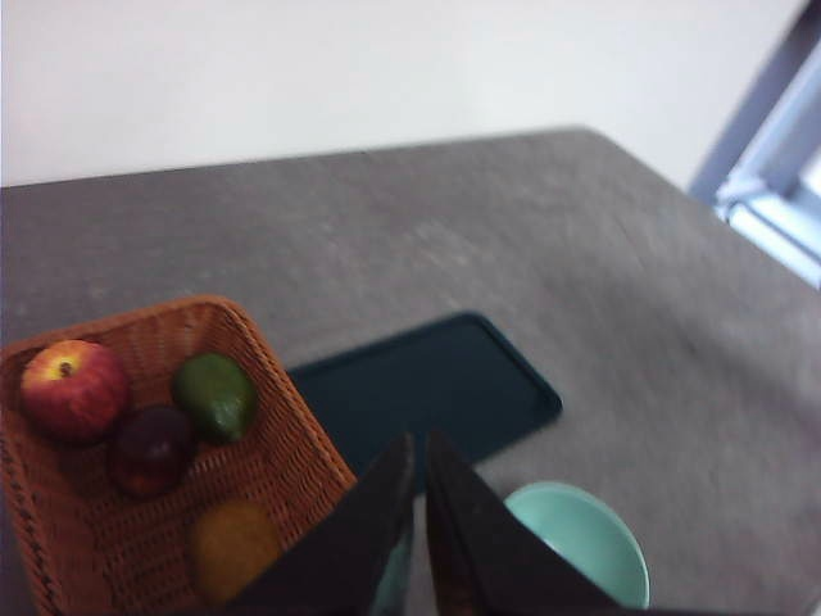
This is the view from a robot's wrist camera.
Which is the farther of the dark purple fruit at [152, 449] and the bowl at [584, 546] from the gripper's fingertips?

bowl

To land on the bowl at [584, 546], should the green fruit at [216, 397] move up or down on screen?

down

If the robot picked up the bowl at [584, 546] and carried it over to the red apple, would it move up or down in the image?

up

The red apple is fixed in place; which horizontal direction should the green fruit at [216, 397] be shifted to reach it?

left

